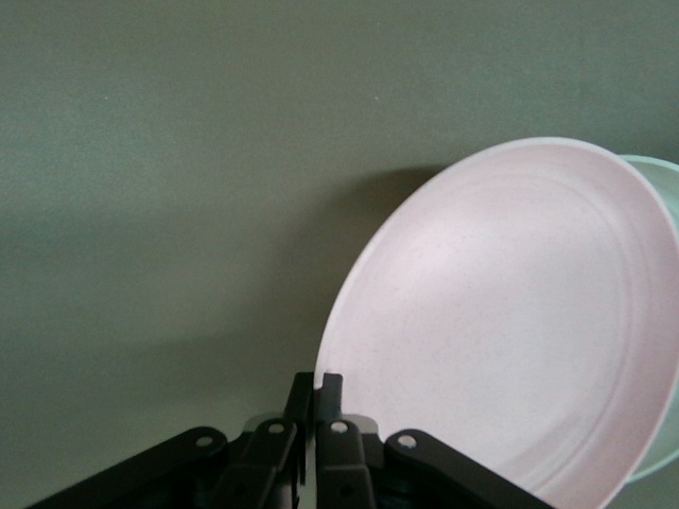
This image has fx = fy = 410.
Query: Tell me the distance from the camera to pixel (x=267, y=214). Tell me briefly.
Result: Roughly 21 cm from the viewpoint.
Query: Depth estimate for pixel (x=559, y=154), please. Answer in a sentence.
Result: Pixel (x=559, y=154) sits about 15 cm away.
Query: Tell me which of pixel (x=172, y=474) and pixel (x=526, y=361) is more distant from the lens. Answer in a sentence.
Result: Pixel (x=526, y=361) lies farther out.
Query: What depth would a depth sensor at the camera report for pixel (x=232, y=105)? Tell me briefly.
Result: Roughly 20 cm from the viewpoint.
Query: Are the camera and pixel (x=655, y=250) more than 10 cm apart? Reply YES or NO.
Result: YES
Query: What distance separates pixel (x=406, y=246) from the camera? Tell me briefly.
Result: Estimated at 16 cm.
